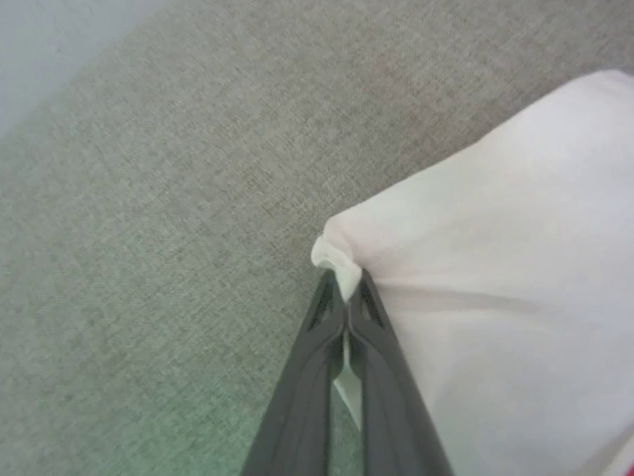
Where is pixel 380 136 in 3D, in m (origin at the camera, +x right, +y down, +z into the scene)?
(0.020, -0.032, 0.104)

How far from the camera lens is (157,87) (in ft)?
0.419

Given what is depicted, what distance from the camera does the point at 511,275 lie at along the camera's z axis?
89 millimetres

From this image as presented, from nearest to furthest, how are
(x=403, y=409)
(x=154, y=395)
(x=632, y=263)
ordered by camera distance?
(x=403, y=409) < (x=632, y=263) < (x=154, y=395)

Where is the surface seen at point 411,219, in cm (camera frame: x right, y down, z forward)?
(2.8, -0.5, 9.7)

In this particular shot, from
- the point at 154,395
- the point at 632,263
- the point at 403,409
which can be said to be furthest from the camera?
the point at 154,395

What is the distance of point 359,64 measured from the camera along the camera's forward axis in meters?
0.111

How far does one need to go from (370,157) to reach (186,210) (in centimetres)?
6.2

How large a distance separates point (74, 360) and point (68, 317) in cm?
1.4

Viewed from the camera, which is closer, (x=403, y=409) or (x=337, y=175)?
(x=403, y=409)

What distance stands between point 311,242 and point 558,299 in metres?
0.072

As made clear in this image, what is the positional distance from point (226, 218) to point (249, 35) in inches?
2.75

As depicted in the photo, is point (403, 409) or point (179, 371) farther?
point (179, 371)

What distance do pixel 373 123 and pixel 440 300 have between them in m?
0.059

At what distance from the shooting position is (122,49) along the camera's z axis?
0.137m

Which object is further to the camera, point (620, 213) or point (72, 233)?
point (72, 233)

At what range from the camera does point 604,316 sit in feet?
0.264

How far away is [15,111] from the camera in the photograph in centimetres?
14.2

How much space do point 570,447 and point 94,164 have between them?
16.9 cm

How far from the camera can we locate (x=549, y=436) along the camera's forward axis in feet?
0.254

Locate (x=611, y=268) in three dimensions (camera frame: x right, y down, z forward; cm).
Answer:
(8.1, 0.9, 8.2)

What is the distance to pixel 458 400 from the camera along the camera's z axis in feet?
0.277

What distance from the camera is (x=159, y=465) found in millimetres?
97
